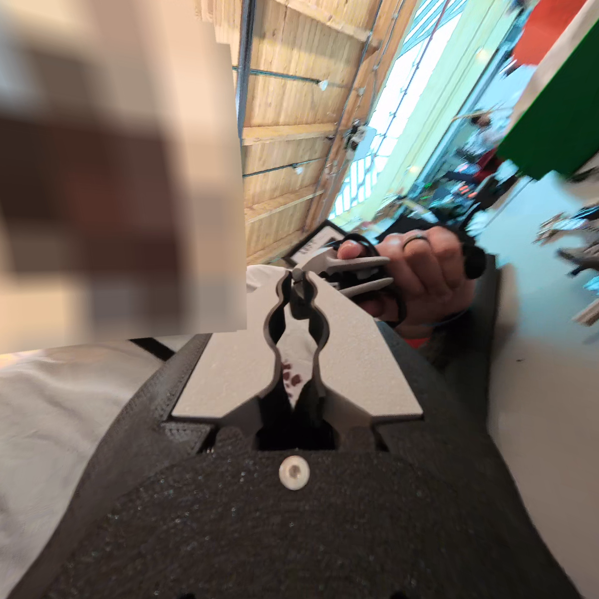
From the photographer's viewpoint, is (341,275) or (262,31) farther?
(262,31)

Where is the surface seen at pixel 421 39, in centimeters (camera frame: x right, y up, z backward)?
(222.4, 473.4, -457.5)

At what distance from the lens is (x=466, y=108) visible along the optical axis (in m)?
4.661

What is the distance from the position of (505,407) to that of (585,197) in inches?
10.39

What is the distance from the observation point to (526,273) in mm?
270

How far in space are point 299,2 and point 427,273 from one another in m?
3.820

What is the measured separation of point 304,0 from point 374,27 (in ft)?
4.669

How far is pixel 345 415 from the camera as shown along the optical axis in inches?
2.65

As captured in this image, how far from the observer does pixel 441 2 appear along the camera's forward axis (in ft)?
14.336

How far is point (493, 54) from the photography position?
4.391 m

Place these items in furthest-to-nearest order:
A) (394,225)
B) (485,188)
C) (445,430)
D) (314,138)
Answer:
1. (314,138)
2. (394,225)
3. (485,188)
4. (445,430)

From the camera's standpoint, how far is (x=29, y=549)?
0.601ft

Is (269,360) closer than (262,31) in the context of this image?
Yes

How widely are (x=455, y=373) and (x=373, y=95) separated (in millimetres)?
5630

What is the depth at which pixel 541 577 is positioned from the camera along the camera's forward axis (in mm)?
40

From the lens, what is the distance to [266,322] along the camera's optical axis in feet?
0.311

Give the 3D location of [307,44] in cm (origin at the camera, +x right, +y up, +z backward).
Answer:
(10.3, 331.4, -326.9)

